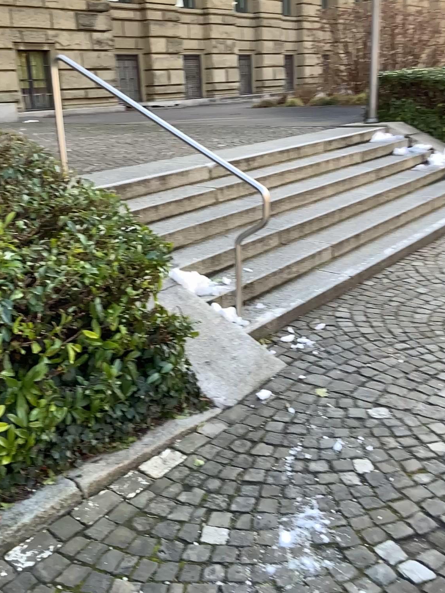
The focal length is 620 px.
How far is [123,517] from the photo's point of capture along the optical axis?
8.08 feet

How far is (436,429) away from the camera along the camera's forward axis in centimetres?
298

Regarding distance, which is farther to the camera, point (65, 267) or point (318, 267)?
point (318, 267)

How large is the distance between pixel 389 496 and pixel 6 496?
4.94 feet

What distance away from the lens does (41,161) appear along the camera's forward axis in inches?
134

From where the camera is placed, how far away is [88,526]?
95.1 inches

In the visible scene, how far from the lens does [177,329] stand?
3.08m

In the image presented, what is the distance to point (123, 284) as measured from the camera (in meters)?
2.91

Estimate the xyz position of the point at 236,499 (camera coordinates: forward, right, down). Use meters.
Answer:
(2.55, 0.05, 0.82)

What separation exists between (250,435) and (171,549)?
0.83 meters

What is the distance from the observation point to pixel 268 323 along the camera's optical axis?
13.5 ft

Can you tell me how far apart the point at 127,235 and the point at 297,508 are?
150 centimetres

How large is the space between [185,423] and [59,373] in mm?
776

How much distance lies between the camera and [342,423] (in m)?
3.08

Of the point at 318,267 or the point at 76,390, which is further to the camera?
the point at 318,267

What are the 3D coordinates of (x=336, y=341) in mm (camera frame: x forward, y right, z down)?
(3996, 722, 281)

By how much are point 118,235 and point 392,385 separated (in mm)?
1678

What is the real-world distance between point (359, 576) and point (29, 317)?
158cm

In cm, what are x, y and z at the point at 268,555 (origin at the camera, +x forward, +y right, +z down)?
(224, 16, 91)

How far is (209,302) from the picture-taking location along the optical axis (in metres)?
3.98
